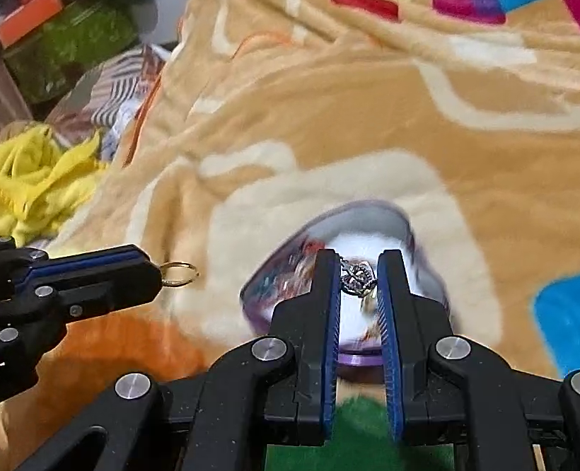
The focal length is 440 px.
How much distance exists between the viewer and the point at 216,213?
314mm

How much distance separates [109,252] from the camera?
6.77 inches

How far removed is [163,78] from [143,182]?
0.319 metres

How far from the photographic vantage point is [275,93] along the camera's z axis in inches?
14.33

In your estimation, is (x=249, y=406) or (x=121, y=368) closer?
(x=249, y=406)

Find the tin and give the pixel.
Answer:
(407,237)

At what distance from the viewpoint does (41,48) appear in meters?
1.344

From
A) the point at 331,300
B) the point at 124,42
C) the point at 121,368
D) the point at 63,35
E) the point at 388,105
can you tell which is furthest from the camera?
the point at 124,42

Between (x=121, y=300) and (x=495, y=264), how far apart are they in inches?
7.32

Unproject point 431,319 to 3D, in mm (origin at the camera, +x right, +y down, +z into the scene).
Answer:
(30, 19, 90)

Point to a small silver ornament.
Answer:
(356, 278)

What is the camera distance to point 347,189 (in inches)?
11.59

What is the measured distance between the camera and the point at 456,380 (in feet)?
0.243

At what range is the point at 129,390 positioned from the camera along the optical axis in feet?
0.239

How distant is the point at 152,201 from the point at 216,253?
86 millimetres

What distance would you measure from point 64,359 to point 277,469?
133mm

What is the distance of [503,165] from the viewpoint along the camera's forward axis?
26.2 centimetres

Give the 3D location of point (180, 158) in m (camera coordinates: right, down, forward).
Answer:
(-0.097, -0.065, 0.370)

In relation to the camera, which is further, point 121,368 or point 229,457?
point 121,368
